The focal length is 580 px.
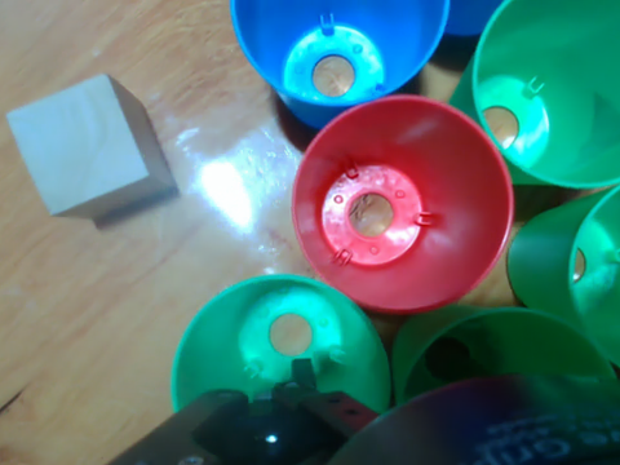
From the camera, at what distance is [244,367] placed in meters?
0.288

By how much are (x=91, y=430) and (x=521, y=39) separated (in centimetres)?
27.7

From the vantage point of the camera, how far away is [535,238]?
26.1 cm

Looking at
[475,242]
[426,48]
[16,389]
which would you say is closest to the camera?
[426,48]

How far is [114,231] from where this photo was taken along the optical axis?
0.297m

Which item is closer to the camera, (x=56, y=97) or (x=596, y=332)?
(x=56, y=97)

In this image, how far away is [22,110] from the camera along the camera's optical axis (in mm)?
246

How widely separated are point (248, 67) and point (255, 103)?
0.019 metres

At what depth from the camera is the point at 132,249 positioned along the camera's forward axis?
11.69 inches

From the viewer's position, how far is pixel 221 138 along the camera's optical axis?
0.299 m

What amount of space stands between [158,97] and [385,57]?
117mm

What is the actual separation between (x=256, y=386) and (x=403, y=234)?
105 mm

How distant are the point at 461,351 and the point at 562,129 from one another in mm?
118

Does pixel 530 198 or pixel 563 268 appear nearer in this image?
pixel 563 268

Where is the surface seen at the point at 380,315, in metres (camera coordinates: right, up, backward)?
(0.036, -0.043, -0.300)

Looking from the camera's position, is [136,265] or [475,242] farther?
[136,265]

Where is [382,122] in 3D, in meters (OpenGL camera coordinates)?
(0.028, 0.043, -0.229)

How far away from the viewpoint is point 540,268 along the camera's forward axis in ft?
0.812

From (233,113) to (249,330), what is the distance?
4.38 inches

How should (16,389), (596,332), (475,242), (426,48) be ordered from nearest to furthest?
(426,48)
(475,242)
(596,332)
(16,389)

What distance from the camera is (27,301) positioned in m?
0.296

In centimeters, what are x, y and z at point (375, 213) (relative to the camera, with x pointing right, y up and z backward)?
(3.3, 0.9, -29.8)

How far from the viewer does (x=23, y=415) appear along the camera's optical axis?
295 mm
